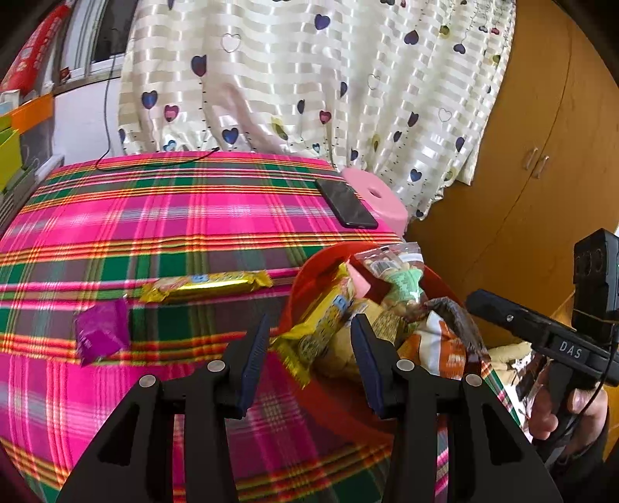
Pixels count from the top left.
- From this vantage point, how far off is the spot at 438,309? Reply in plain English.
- 0.211 meters from the camera.
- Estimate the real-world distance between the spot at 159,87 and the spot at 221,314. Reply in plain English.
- Close to 0.544 meters.
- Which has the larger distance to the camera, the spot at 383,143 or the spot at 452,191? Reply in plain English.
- I think the spot at 452,191.
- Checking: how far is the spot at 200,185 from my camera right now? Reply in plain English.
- 0.374 meters from the camera.
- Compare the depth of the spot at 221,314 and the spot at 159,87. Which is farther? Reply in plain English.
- The spot at 159,87 is the farther one.
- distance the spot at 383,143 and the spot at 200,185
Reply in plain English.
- Somewhere around 0.620 meters.
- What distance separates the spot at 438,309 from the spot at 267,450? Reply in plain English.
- 0.203 meters or so.
